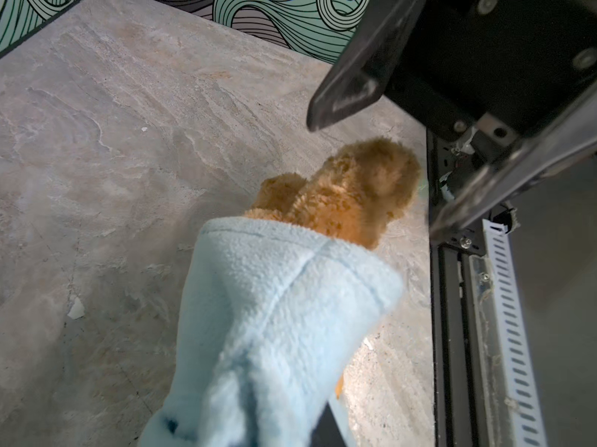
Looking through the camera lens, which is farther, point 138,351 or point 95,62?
point 95,62

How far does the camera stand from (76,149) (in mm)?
321

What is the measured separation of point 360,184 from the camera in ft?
0.421

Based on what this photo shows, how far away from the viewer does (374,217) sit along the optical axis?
0.412ft

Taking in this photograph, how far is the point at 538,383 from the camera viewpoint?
327 millimetres

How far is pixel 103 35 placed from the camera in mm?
433

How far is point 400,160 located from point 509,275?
37.8 centimetres

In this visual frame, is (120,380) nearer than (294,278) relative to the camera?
No

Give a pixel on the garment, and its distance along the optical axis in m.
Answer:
(274, 309), 0.068 m

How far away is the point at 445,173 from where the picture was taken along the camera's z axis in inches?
17.79

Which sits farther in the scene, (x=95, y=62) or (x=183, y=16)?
(x=183, y=16)

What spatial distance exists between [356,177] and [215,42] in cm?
52.1

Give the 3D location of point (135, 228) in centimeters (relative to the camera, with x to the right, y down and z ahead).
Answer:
(-20.1, 0.6, 29.3)

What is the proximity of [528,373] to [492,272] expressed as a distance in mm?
120

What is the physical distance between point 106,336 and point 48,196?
0.184 meters

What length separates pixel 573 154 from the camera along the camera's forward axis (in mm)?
91

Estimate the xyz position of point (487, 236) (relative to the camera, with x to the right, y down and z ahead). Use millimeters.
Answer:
(294, 20, 419)

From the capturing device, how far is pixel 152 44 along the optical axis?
45.2 centimetres
